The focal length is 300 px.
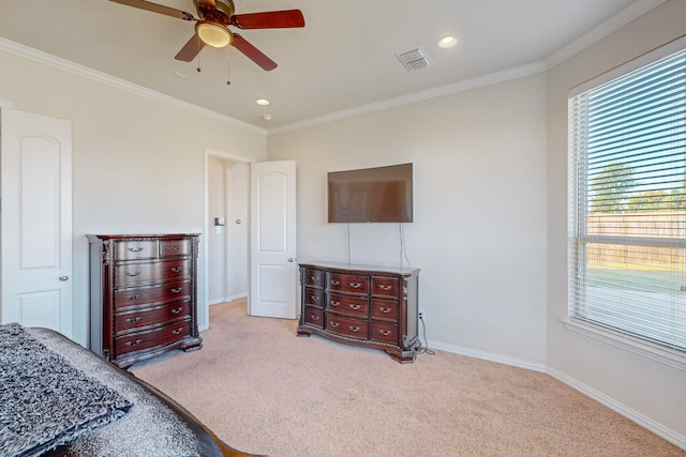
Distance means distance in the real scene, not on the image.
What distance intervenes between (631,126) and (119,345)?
4438mm

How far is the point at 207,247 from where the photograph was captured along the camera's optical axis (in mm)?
3869

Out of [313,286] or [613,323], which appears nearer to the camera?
[613,323]

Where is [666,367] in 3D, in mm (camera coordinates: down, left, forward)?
(875, -2030, 1881)

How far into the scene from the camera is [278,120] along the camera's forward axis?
4.25 metres

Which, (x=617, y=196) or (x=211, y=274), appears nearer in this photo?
(x=617, y=196)

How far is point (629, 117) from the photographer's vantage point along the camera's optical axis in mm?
2119

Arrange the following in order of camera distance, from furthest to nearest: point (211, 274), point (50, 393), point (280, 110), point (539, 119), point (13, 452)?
point (211, 274)
point (280, 110)
point (539, 119)
point (50, 393)
point (13, 452)

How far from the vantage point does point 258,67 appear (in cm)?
280

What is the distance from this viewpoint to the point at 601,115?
2.31 metres

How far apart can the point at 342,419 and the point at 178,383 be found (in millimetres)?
1447

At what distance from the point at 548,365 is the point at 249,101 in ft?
13.6

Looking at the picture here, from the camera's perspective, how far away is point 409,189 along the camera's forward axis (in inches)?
128

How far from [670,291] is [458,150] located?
1.96 meters

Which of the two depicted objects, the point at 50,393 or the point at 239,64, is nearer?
the point at 50,393

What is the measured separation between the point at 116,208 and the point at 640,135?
4517mm

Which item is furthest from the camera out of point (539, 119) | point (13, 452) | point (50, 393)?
point (539, 119)

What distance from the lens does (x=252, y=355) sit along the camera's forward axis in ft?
10.1

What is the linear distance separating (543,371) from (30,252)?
4.55m

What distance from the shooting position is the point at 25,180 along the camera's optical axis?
246 cm

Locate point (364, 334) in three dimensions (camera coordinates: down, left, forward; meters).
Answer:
(1.13, -0.23, 3.18)

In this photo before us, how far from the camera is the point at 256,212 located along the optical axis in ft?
14.5

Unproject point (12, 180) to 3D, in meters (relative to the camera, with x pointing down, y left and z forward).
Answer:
(-0.39, 2.65, 2.40)
